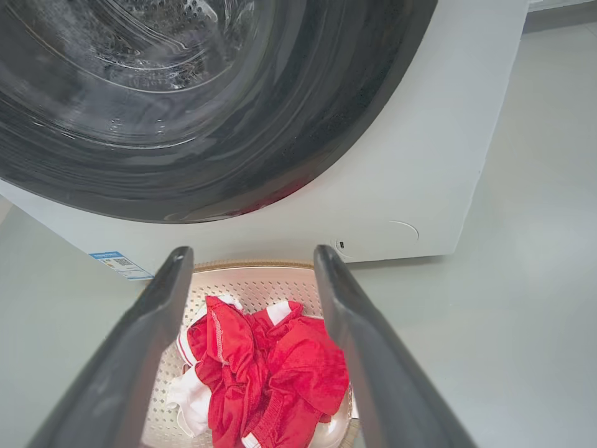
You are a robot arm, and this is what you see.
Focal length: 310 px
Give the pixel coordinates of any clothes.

(264,367)

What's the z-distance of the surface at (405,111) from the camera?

The distance between the lens and the surface at (405,111) is 31.0 cm.

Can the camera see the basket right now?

yes

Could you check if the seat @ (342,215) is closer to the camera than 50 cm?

I don't see any seat in this image.

